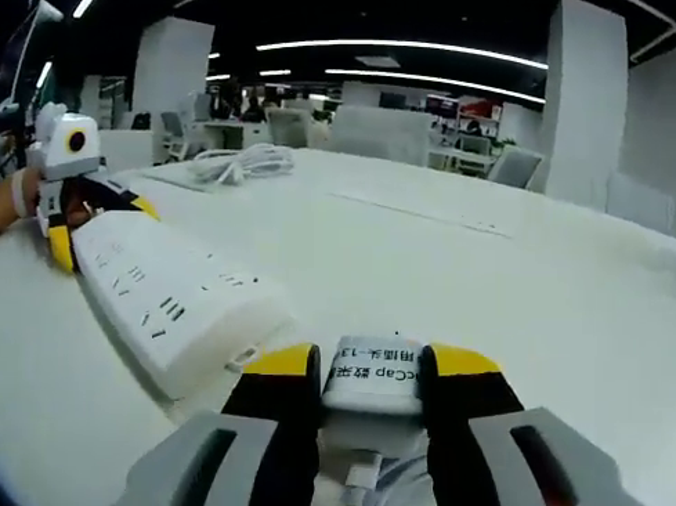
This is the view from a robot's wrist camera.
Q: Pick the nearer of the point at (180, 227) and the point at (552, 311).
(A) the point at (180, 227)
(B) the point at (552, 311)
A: B
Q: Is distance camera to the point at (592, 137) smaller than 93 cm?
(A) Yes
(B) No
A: B
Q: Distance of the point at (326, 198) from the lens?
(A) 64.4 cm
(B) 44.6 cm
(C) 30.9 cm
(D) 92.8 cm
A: B
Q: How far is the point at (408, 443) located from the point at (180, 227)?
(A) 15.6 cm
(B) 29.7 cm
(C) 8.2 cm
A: B
